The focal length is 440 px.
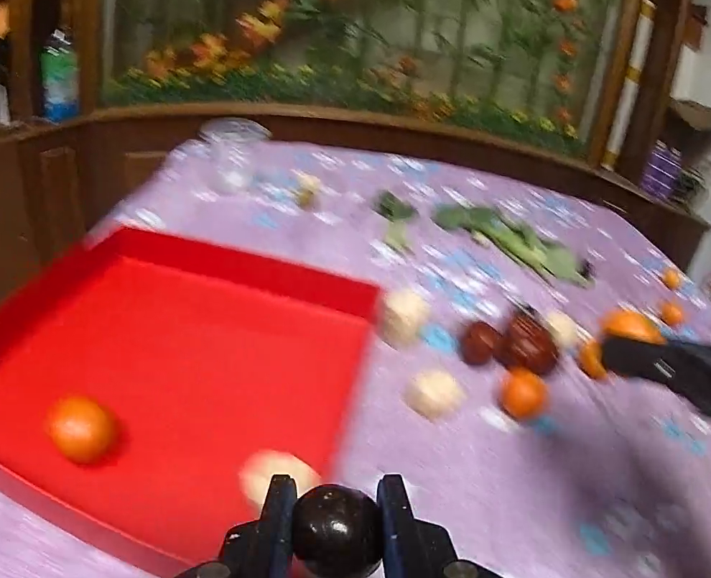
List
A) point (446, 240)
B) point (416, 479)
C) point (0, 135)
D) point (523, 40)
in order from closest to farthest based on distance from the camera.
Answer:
point (416, 479), point (446, 240), point (0, 135), point (523, 40)

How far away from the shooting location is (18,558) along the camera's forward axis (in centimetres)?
13.4

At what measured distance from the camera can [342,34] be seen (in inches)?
50.21

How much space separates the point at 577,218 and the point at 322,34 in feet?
3.296

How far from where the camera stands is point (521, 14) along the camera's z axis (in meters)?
1.272

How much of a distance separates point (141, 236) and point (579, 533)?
1.275 ft

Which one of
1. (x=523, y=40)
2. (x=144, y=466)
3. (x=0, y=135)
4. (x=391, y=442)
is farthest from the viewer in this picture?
(x=523, y=40)

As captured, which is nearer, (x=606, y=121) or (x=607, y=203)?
(x=606, y=121)

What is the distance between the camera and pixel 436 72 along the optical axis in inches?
54.28

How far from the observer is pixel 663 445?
272 mm

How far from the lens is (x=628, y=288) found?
0.514m

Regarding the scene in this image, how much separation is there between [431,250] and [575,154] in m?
1.355

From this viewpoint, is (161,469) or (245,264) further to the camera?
(245,264)

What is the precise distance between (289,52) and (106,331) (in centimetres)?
129.2

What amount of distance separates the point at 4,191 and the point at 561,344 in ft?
5.272

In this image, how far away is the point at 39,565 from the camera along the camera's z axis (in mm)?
136

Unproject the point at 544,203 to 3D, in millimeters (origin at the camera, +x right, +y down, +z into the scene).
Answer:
(345, -170, 758)

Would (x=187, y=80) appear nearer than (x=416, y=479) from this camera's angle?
No

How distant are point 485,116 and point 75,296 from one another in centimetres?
146.2

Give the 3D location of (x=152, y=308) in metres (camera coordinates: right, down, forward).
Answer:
(-0.150, 0.010, 0.304)

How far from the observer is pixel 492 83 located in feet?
4.637

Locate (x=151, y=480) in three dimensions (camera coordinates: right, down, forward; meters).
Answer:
(-0.103, 0.092, 0.188)

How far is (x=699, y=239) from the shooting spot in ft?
4.813
